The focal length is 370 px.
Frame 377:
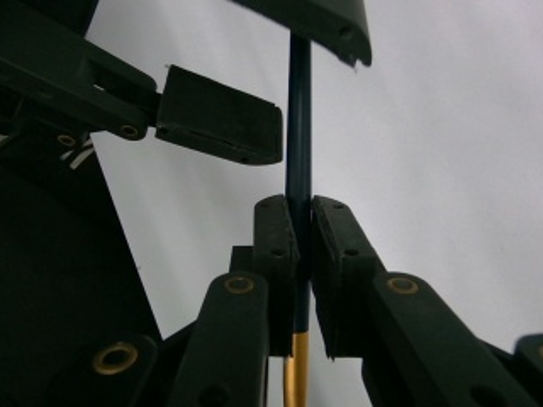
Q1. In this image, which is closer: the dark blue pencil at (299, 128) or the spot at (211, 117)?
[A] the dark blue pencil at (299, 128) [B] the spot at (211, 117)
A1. A

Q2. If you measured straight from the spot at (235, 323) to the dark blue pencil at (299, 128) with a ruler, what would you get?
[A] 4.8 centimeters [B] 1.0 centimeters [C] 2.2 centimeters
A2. A

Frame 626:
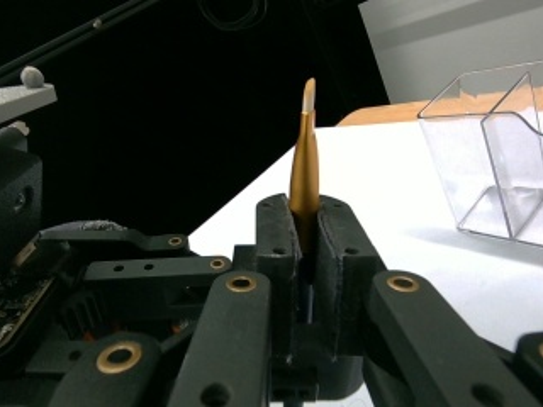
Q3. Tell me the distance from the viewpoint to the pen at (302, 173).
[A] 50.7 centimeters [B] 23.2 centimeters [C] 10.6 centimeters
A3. C

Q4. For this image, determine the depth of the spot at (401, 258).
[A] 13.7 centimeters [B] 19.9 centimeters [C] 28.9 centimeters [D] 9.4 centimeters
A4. C

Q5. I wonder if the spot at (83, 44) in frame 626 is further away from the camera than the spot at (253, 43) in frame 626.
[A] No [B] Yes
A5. A

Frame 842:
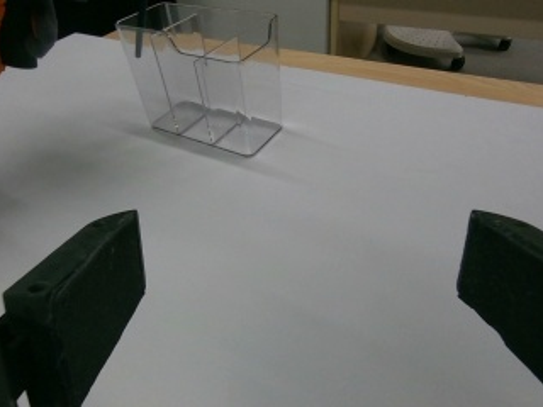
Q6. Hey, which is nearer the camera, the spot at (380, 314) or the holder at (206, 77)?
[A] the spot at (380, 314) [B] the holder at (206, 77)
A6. A

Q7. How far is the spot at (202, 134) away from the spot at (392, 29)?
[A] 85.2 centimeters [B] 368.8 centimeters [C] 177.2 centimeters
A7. C

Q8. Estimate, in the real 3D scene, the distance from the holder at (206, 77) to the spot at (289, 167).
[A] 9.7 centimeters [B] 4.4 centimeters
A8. A

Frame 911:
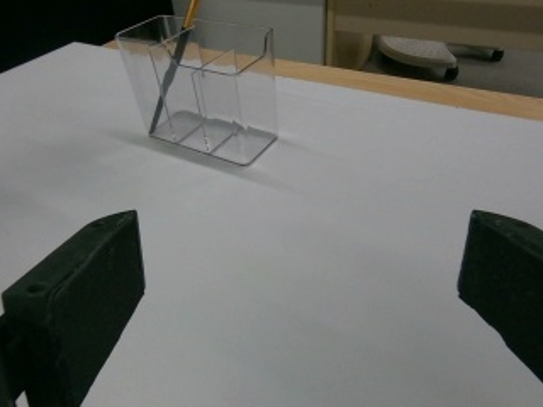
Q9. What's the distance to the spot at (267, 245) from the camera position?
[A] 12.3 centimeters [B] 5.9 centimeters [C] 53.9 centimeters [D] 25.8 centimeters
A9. D

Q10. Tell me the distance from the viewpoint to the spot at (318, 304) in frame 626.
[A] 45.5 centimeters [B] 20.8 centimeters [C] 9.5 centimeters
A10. C

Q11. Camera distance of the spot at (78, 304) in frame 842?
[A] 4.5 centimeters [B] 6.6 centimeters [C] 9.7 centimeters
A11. B

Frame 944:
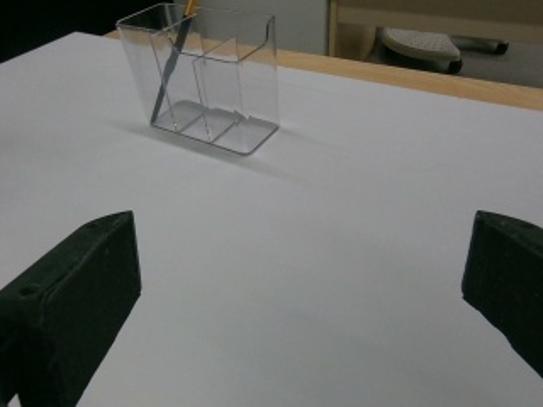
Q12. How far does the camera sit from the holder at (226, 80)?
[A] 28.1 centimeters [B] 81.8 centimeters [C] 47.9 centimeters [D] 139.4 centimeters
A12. A

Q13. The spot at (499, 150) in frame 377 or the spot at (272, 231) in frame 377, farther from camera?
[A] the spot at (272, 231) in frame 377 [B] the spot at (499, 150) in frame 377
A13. B

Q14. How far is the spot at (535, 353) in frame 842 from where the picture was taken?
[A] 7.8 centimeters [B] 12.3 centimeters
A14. A

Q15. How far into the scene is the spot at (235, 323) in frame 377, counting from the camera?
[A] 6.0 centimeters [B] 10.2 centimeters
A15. A

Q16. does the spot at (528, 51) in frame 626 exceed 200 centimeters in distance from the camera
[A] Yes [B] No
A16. B

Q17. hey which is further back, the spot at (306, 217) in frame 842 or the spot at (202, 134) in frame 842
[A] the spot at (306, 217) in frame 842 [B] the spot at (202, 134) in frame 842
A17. B

